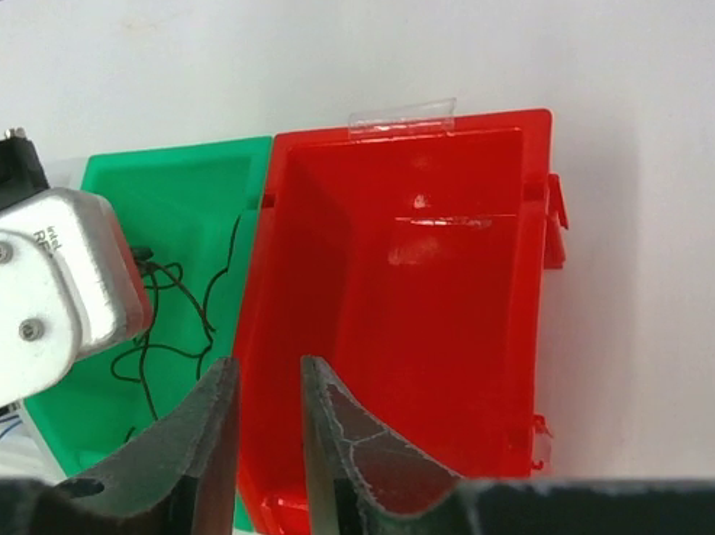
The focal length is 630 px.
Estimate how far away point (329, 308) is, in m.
0.328
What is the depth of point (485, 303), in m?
0.298
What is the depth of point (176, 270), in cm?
39.6
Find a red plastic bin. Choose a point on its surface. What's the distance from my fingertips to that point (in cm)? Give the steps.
Where the fingertips would meet: pixel (267, 367), depth ≈ 15.0 cm
Red plastic bin: pixel (411, 221), depth ≈ 32.8 cm
Ahead = object depth - fingertip depth = 32.8 - 15.0 = 17.8 cm
Right of the fingertips ≈ 7.3 cm
Down from the fingertips ≈ -5.6 cm
Total distance = √(ahead² + right² + down²) = √(17.8² + 7.3² + (-5.6)²) = 20.0 cm
